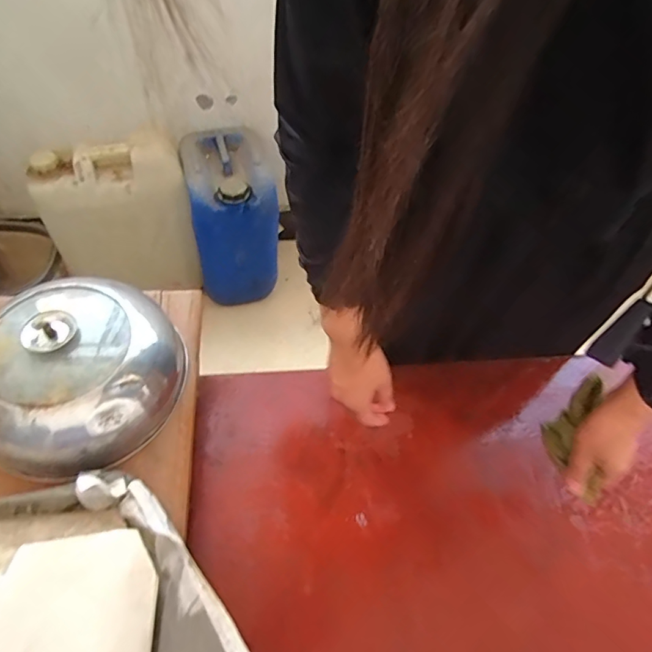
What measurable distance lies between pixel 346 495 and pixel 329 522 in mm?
40

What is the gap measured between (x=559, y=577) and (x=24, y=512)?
62.1 centimetres

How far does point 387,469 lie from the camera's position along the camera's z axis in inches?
23.74

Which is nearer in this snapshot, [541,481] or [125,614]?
[125,614]

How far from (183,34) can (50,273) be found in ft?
2.185

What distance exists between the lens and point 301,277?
147.7 centimetres

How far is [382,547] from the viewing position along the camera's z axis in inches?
21.85

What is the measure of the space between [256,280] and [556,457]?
97.8 centimetres

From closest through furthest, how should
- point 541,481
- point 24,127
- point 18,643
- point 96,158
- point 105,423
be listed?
point 18,643 < point 105,423 < point 541,481 < point 96,158 < point 24,127

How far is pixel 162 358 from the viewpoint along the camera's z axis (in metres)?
0.547

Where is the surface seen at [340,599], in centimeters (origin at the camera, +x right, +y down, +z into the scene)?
(1.5, 31.3, 51.5)

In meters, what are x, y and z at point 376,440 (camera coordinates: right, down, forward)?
(0.066, 0.155, 0.622)

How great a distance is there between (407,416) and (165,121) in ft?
3.316

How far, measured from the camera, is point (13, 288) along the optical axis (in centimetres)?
131.5

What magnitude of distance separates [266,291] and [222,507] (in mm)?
912

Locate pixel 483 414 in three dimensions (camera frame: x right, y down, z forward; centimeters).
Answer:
(22.4, 12.8, 67.8)

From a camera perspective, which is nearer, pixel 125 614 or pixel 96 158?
pixel 125 614

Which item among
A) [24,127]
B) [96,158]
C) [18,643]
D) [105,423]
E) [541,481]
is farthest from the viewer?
[24,127]

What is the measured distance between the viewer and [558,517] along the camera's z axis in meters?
0.602

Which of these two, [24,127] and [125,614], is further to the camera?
[24,127]

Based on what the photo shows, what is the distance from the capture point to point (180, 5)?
1.085 meters

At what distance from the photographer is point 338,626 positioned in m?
0.501

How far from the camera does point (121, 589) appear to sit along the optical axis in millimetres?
393
